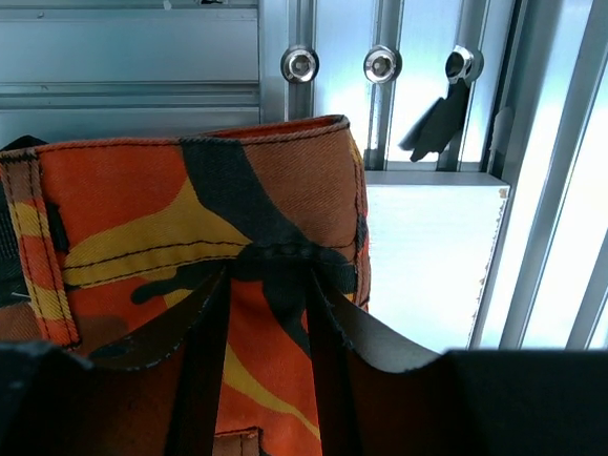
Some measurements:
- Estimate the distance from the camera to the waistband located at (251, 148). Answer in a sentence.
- The photo places the waistband located at (251, 148) at a depth of 4.8 inches.
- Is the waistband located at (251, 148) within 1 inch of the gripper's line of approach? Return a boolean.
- false
